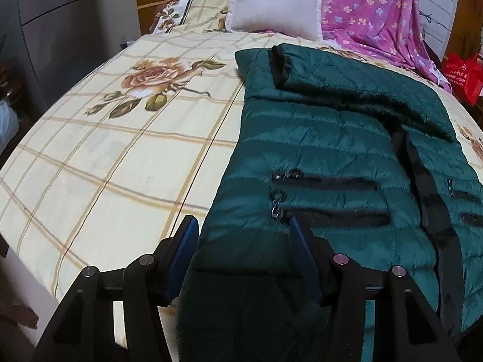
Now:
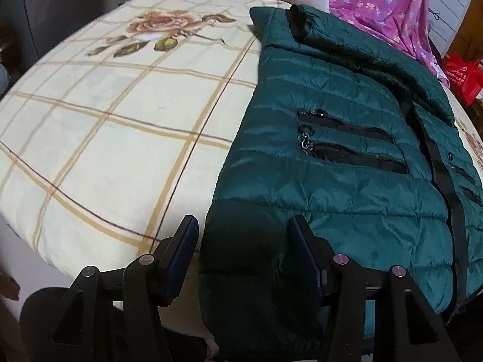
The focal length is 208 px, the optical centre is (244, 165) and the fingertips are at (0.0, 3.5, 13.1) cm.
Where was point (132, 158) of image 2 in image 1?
[127, 227]
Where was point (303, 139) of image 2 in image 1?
[273, 207]
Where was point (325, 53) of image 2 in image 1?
[308, 96]
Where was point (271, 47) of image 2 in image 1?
[253, 98]
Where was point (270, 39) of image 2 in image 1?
[251, 90]
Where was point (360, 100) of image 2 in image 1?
[343, 146]
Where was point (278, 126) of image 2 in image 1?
[249, 196]
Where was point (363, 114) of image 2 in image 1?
[345, 163]
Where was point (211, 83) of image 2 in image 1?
[195, 146]
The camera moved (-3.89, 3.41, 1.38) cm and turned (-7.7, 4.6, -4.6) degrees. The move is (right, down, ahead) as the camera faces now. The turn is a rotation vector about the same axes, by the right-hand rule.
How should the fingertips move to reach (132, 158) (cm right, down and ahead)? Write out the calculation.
In image 1: (127, 227)
Lens distortion: too large to triangulate
Depth ~ 15.9 cm
Right of the camera ~ -9.6 cm
Down from the camera ~ -0.7 cm
From the fingertips = (right, down, depth) - fingertips = (-9.6, -0.7, 15.9) - (0.0, 3.5, 13.1) = (-9.6, -4.2, 2.8) cm
Between the fingers? no
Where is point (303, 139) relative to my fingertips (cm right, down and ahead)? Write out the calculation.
In image 1: (273, 207)
Lens distortion: small
With the camera's turn undone = (273, 207) rotated by (7.7, -4.6, 4.6) degrees = (253, 180)
Parallax in x = 253 - 303 = -50 px
Pixels from centre = 253 - 244 = 9 px
Depth = (focal length * move right - pixels from centre * move ahead) / parallax = (208 * (-3.89) - 9 * 1.38) / (-50) = (-809.12 - 12.42) / (-50) = -821.54 / (-50) = 16.4 cm
Right of the camera ~ 4.8 cm
Down from the camera ~ -2.2 cm
From the fingertips = (right, down, depth) - fingertips = (4.8, -2.2, 16.4) - (0.0, 3.5, 13.1) = (4.8, -5.7, 3.3) cm
Between the fingers? no
